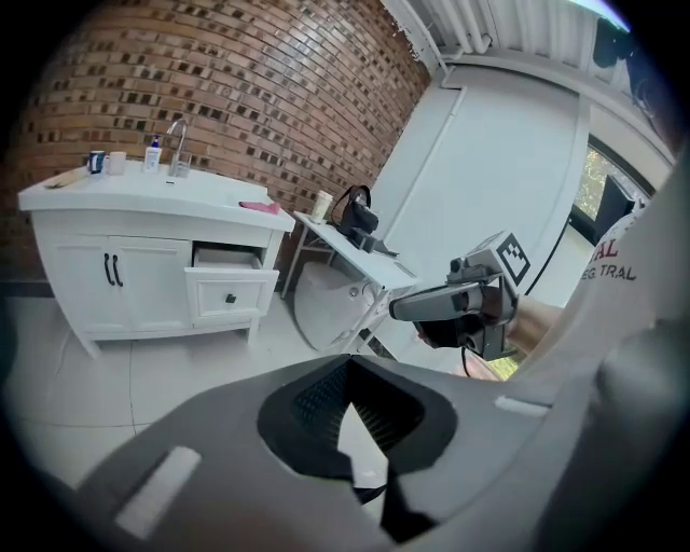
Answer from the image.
I need to know: is the point at x=403, y=136 nearer the camera than the point at x=418, y=242 is?
Answer: no
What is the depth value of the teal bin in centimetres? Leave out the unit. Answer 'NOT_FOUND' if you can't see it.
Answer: NOT_FOUND
Need depth of the point at x=298, y=350 from the camera. [centimetres] Leave out the unit.
Answer: 101.1
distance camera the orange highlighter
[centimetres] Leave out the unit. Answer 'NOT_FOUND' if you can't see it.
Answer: NOT_FOUND
